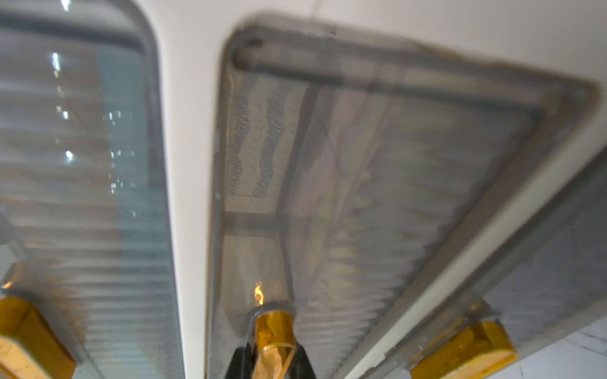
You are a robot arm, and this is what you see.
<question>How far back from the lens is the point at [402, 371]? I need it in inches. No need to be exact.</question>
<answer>I'd estimate 6 in.</answer>
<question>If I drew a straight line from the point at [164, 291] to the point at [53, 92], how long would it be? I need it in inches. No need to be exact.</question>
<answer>Around 2 in, point to point.</answer>
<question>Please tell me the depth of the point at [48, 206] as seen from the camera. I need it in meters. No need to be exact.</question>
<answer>Approximately 0.05 m.</answer>
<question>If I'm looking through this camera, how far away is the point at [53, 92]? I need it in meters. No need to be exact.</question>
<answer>About 0.04 m.</answer>
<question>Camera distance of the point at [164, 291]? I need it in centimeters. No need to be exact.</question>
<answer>Approximately 8 cm.</answer>
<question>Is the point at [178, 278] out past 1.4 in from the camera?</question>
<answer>yep</answer>
